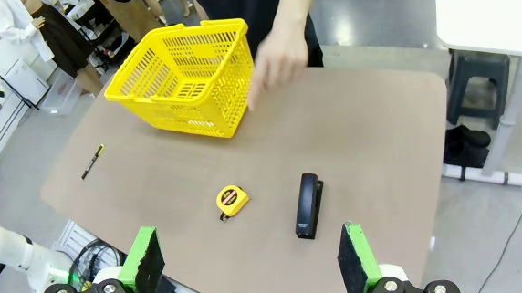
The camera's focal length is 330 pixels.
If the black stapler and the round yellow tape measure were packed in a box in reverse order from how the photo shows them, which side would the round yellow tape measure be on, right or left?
Right.

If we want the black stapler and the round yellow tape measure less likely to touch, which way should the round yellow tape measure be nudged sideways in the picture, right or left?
Left.

